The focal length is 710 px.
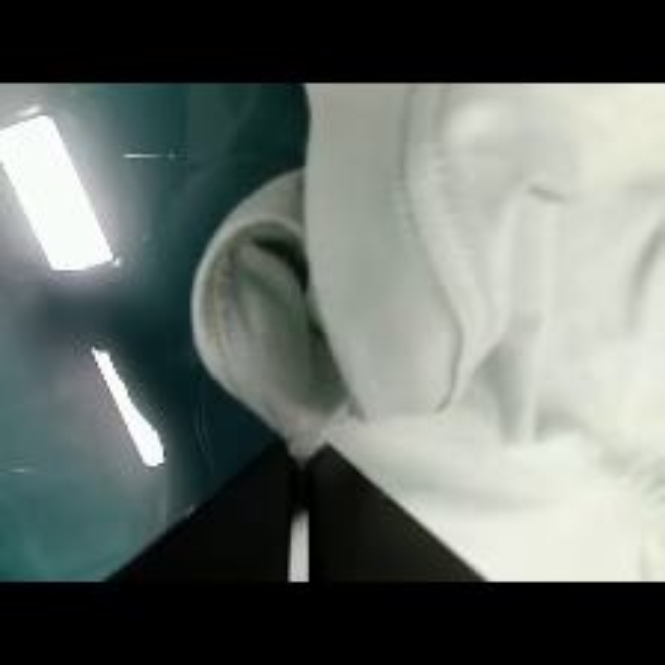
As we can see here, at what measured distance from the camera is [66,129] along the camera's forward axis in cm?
18.3
